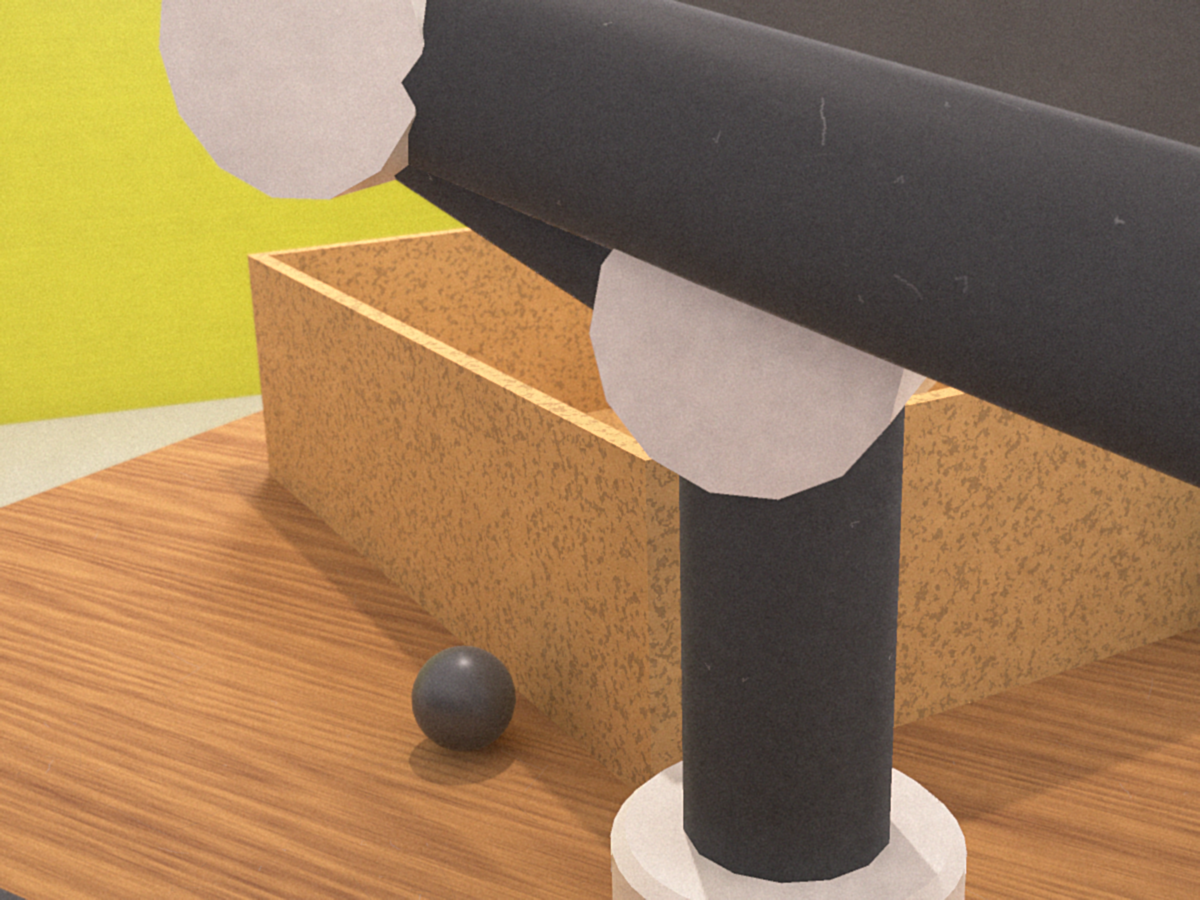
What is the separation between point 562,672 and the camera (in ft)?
1.801

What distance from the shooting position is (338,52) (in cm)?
36.7

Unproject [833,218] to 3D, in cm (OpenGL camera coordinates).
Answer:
(4.5, 4.4, -29.5)

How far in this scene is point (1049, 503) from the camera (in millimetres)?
562

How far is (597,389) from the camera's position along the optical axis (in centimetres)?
91.8

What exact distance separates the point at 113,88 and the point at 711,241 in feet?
10.760

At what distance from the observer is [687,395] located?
0.358 meters

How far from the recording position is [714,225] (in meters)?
0.315

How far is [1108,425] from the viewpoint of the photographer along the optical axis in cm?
27.5

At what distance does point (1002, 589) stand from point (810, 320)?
278 millimetres

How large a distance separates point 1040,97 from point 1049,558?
2.100ft

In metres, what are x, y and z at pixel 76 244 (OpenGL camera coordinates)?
(-1.149, 0.451, -3.396)

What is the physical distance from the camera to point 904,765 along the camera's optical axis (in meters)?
0.527

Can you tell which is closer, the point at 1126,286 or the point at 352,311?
the point at 1126,286

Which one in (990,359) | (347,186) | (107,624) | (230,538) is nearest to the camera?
(990,359)

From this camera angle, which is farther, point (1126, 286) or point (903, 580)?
point (903, 580)

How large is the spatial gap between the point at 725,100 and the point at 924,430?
0.235m

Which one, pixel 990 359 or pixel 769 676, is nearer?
pixel 990 359

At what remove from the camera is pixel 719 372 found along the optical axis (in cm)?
35.4

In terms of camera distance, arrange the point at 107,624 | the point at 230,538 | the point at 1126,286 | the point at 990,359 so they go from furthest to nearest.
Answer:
the point at 230,538
the point at 107,624
the point at 990,359
the point at 1126,286

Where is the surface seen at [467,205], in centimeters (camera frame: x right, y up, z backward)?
(-3.3, 6.1, -38.5)

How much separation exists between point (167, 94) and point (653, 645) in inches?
123.98

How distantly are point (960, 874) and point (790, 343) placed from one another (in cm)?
16.1
